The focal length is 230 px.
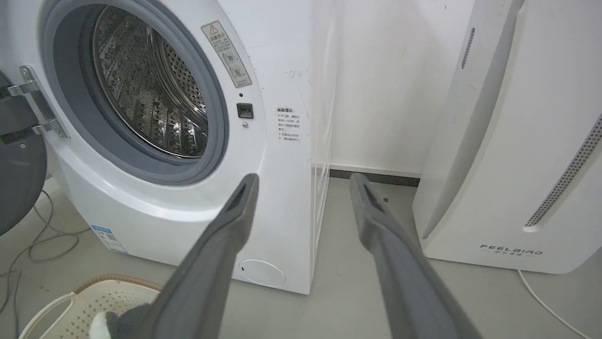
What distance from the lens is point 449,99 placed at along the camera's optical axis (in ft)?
1.81

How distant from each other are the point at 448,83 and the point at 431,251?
50.5 centimetres

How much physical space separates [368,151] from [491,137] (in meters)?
0.47

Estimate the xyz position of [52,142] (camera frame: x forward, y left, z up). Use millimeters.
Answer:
(456, 507, 53)

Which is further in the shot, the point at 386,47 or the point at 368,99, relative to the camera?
the point at 368,99

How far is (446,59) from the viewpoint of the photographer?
66.7cm

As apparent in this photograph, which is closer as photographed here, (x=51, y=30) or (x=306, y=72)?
(x=306, y=72)

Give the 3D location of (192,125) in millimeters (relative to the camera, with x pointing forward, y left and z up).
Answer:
(731, 338, 138)

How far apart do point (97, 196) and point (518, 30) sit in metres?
0.86

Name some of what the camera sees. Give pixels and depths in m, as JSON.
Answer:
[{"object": "wall", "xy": [385, 93], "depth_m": 0.752}]

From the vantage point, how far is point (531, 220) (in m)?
0.50

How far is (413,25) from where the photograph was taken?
64.2 cm

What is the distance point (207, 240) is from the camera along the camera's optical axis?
74mm

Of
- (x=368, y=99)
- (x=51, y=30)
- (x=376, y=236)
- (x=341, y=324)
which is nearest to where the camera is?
(x=376, y=236)

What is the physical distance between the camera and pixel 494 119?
40.6 centimetres

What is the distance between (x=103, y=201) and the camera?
1.719ft

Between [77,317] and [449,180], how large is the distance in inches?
34.15

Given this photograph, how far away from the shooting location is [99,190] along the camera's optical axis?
1.641 ft
